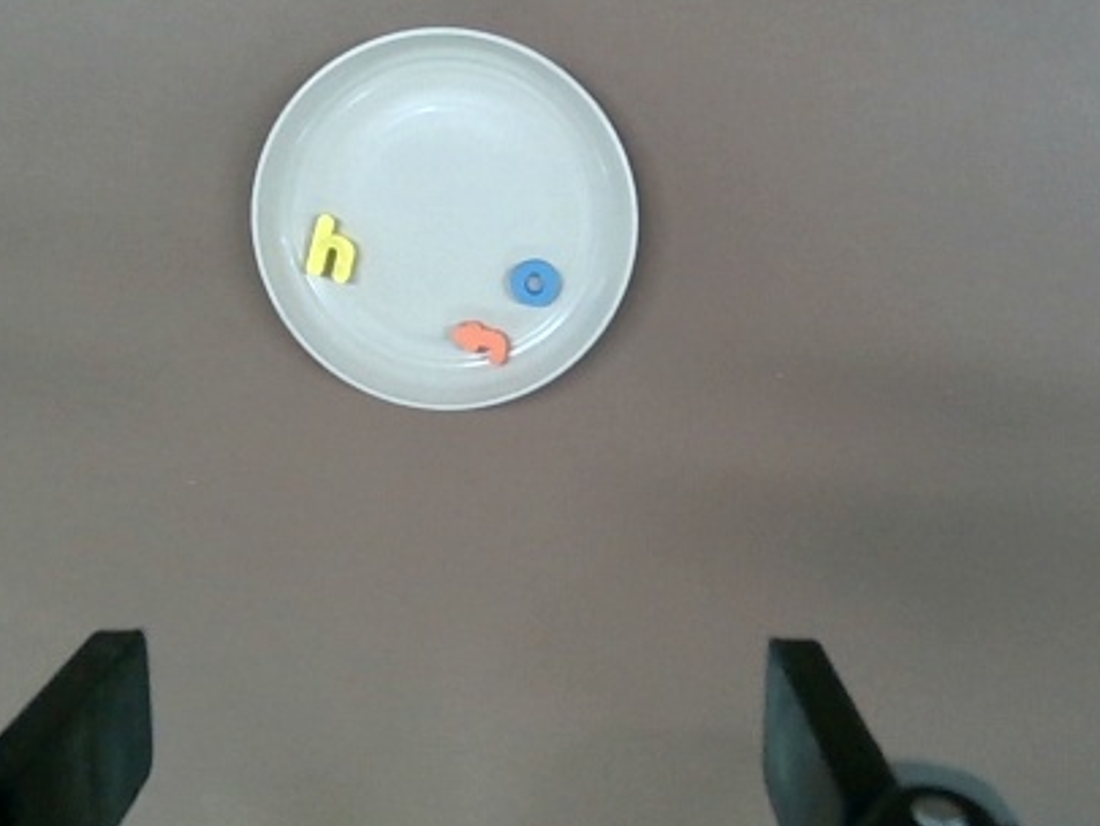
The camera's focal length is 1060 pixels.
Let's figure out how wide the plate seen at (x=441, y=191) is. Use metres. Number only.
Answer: 0.198
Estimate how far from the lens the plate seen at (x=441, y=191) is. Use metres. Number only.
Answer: 0.557
